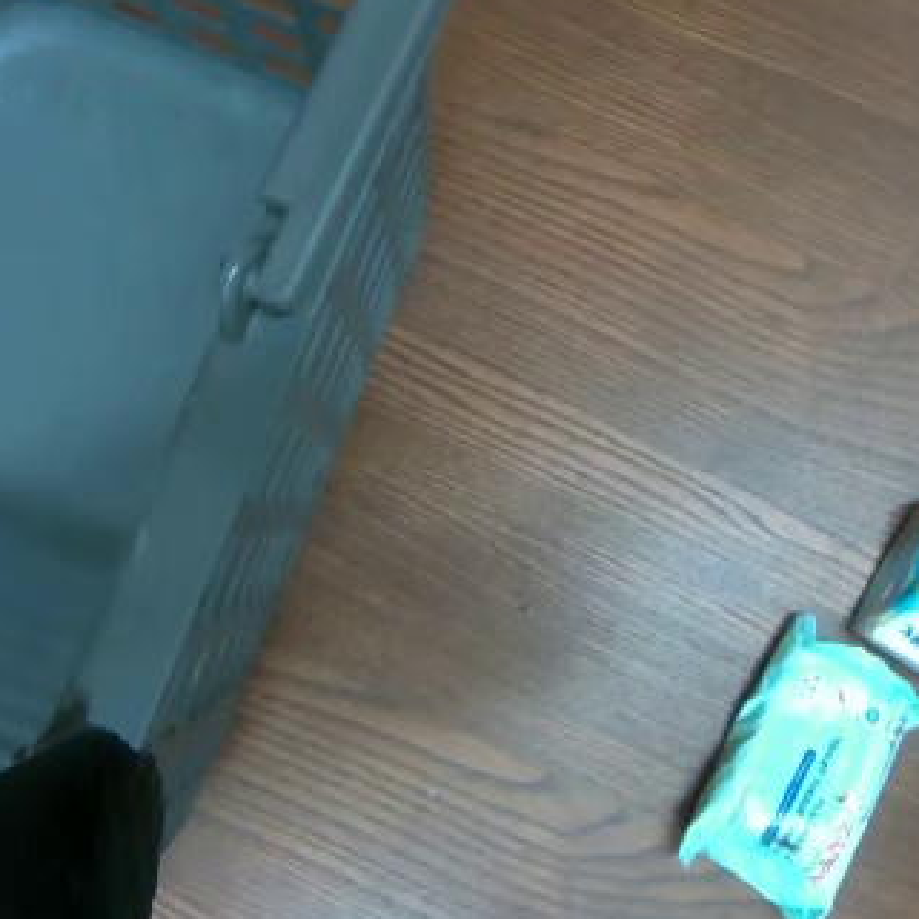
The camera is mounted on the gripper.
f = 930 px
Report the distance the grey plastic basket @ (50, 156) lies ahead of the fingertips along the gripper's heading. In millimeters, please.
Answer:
Around 371 millimeters to go.
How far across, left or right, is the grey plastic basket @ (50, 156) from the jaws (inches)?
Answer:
Looks like 9.8 inches left.
